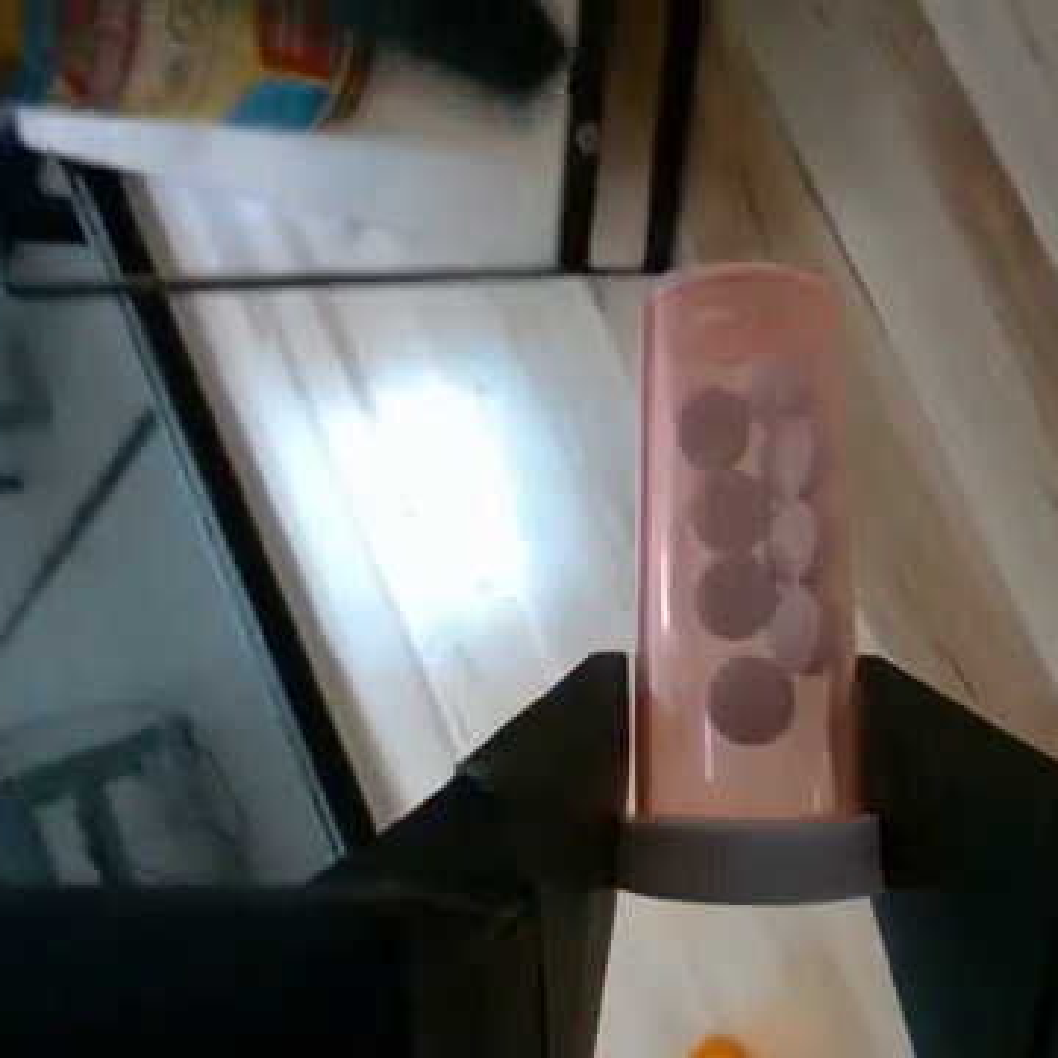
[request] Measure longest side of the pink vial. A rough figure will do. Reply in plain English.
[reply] Measured along its longest side, the pink vial is about 6 centimetres.
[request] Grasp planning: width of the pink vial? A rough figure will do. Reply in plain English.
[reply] For the pink vial, the width is 2 centimetres.
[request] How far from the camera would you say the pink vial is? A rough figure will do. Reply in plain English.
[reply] In camera coordinates, the pink vial has a depth of 9 centimetres.
